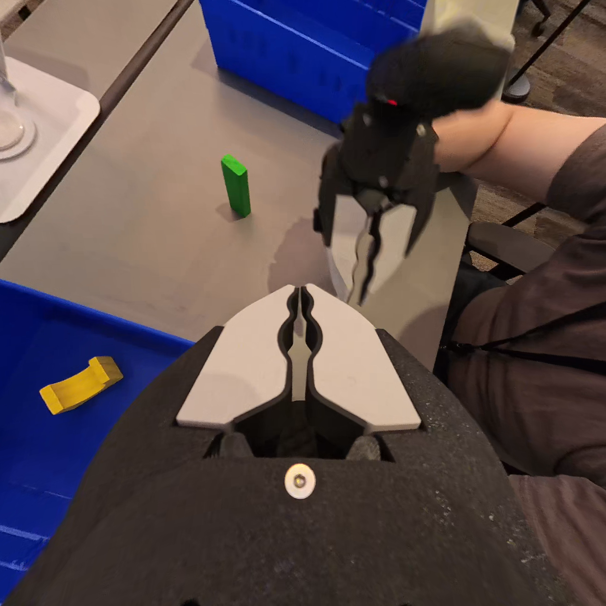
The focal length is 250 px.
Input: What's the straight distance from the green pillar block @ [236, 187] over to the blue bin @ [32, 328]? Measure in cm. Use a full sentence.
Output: The straight-line distance between the green pillar block @ [236, 187] and the blue bin @ [32, 328] is 28.7 centimeters.
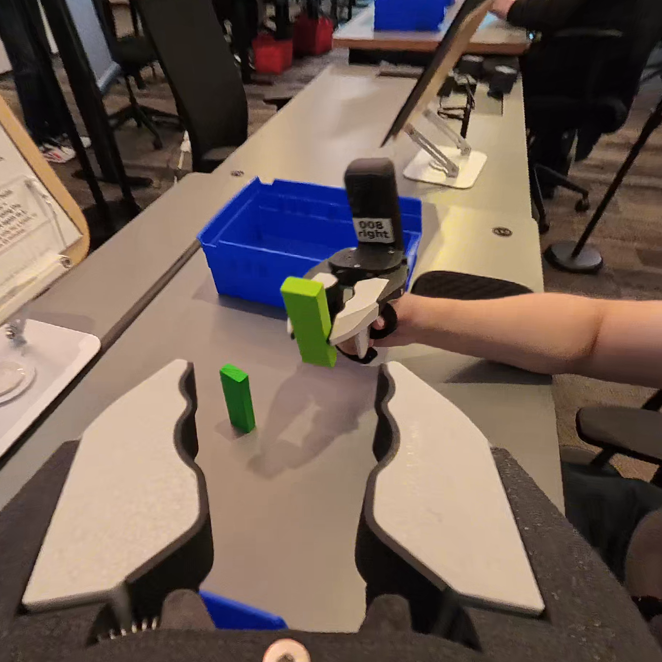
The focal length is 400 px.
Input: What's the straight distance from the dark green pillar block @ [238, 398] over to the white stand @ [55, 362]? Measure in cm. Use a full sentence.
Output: The straight-line distance between the dark green pillar block @ [238, 398] and the white stand @ [55, 362] is 29.0 centimeters.
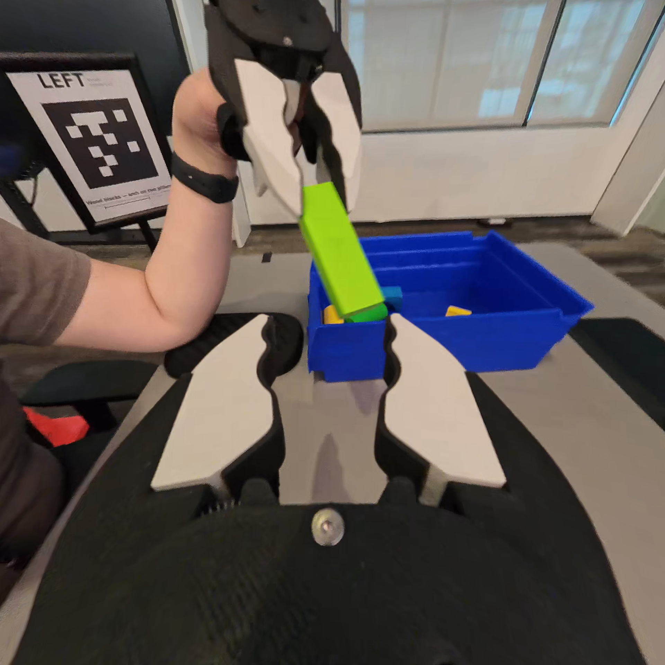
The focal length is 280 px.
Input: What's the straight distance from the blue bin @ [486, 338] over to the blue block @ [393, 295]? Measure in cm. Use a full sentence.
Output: The straight-line distance between the blue bin @ [486, 338] and the blue block @ [393, 295] is 16.3 centimeters.
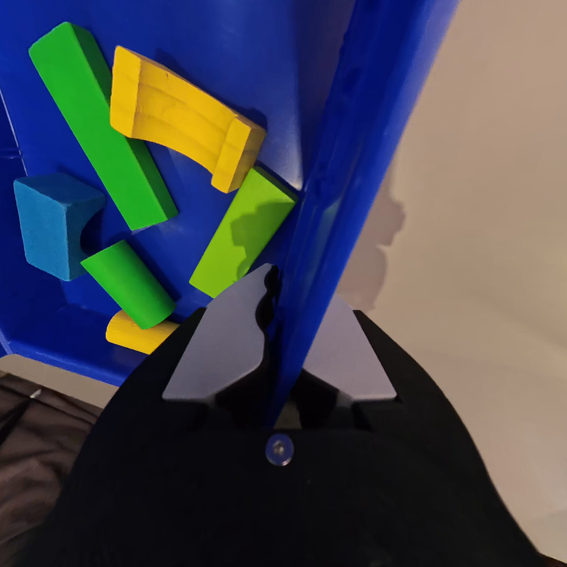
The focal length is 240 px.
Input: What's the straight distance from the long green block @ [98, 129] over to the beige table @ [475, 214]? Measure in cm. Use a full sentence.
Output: The straight-line distance between the long green block @ [98, 129] and the beige table @ [475, 214] is 20.7 centimeters.
